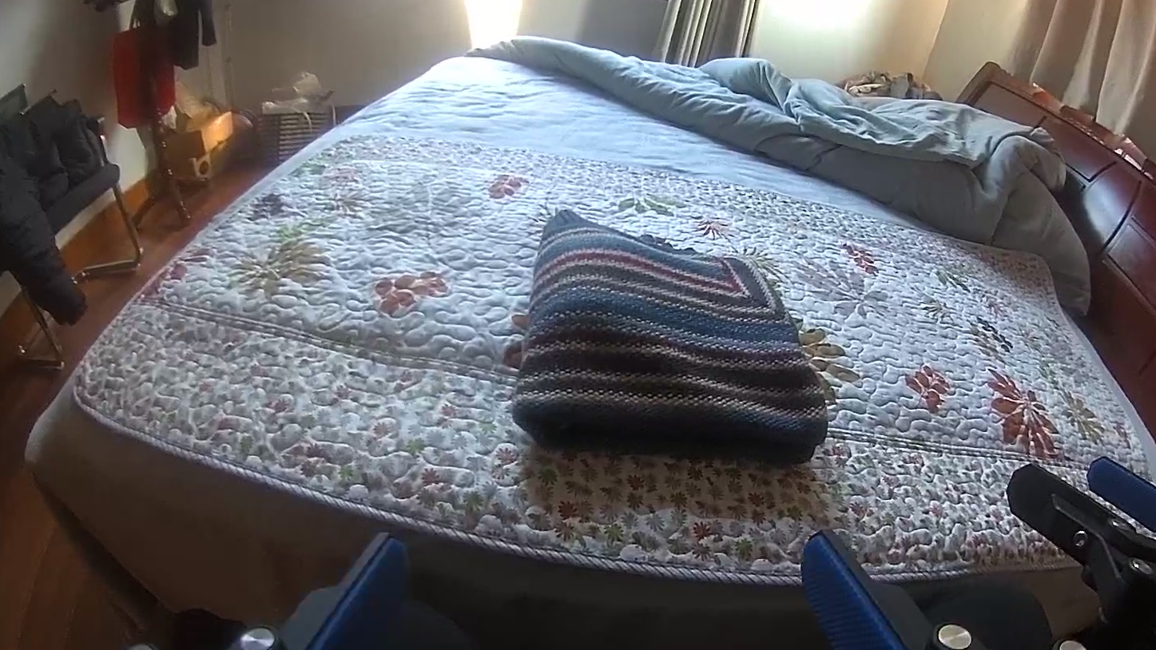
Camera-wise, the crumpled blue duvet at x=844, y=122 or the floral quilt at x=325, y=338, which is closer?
floral quilt
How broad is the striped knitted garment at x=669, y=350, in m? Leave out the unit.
0.244
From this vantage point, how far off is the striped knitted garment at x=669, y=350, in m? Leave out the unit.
0.378
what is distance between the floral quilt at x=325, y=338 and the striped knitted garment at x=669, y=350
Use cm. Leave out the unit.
31.4
